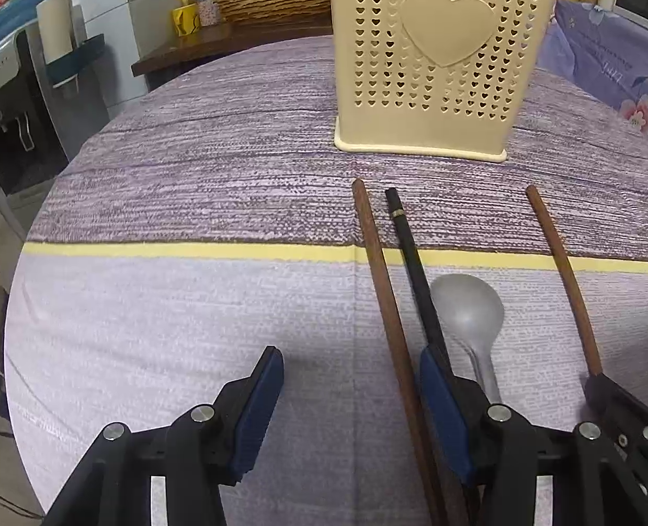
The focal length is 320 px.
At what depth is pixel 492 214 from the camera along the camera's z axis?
17.2 cm

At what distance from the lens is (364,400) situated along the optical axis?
0.374 ft

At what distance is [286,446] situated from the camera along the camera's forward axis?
0.105m

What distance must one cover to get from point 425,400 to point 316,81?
1.060 ft

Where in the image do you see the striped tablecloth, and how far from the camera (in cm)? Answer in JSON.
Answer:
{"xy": [168, 316], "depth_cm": 14.2}

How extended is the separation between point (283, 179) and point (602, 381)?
20.6cm

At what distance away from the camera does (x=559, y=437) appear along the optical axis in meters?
0.055

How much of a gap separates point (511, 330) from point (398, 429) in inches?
2.70

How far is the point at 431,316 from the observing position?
5.15 inches

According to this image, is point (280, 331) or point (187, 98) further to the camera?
point (187, 98)

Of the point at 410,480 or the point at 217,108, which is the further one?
the point at 217,108

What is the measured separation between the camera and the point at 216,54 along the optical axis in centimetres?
61.2

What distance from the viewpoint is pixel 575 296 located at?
132mm

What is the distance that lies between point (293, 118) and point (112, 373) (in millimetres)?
230

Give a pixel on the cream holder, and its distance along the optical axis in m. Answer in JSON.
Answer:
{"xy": [435, 55], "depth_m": 0.152}

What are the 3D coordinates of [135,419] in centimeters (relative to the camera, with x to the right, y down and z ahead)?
(-8.4, 6.7, 11.0)

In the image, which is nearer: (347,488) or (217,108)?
(347,488)

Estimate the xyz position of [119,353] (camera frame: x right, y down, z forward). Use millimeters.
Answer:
(-101, 43, 130)

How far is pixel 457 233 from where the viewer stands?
0.537ft
